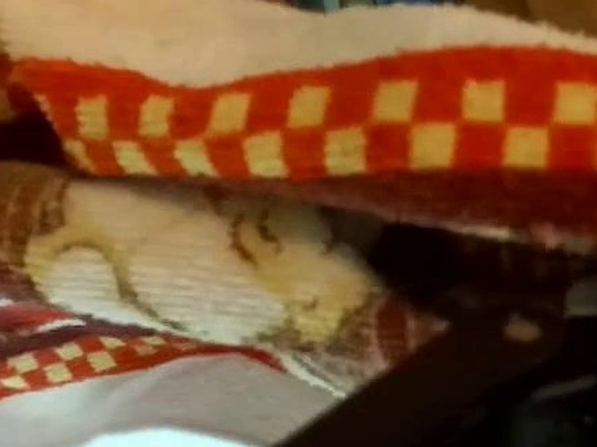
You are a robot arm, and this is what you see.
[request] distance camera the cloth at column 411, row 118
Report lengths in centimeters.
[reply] 13.8 cm
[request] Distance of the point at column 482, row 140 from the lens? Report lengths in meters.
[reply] 0.132 m
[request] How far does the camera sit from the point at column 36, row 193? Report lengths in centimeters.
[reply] 19.4 cm
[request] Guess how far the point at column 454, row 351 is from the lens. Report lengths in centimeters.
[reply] 11.7 cm
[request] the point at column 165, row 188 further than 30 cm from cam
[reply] nope
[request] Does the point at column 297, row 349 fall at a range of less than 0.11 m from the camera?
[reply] nope
